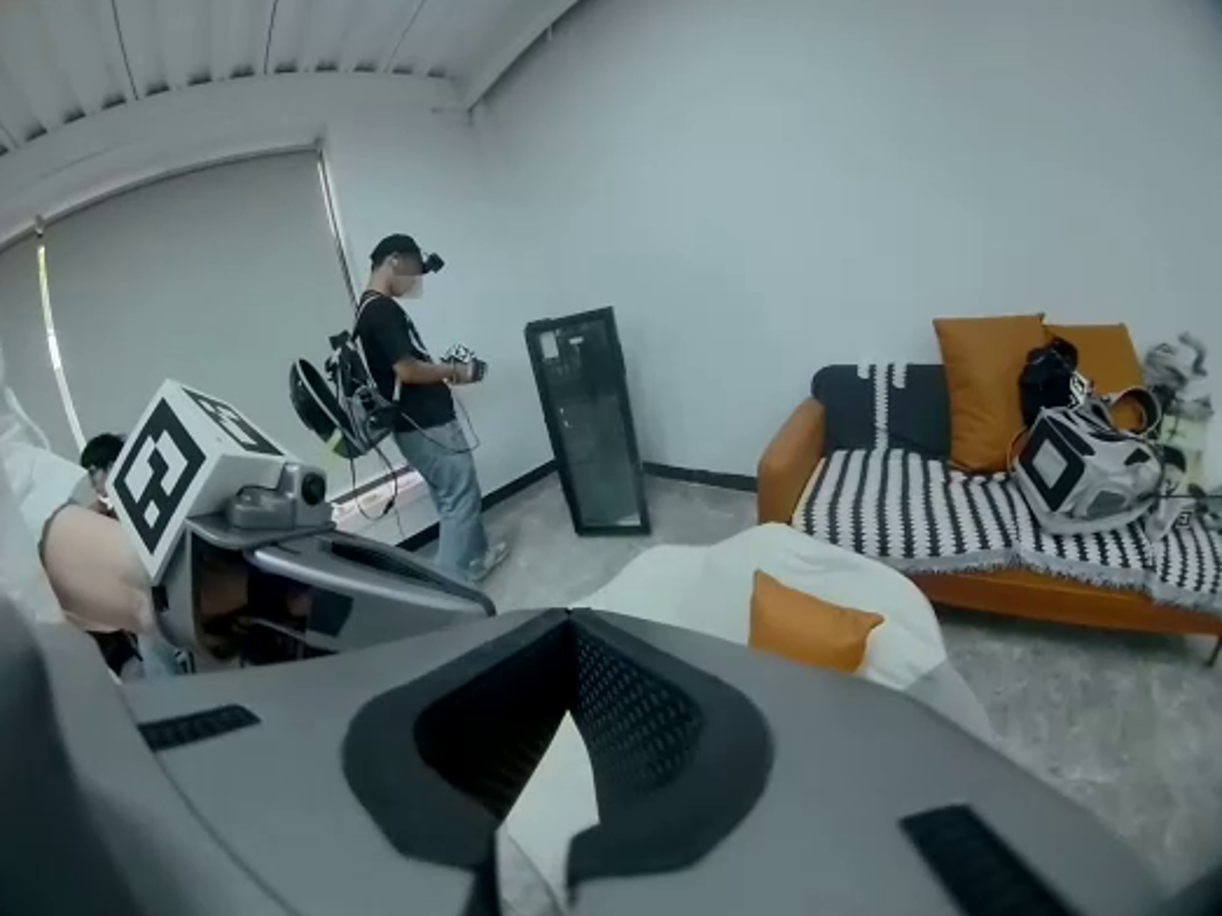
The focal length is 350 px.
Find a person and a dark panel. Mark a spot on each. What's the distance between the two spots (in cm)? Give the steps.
Person: pixel (414, 414), depth ≈ 131.3 cm
Dark panel: pixel (589, 414), depth ≈ 153.1 cm
Difference in the image plane ≈ 69.3 cm
Depth difference = 153.1 − 131.3 = 21.8 cm
Straight-line distance = √(difference in the image plane² + depth difference²) = √(69.3² + 21.8²) = 72.6 cm
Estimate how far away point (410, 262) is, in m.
1.30
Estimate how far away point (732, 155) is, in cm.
114.9
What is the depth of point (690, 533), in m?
1.57
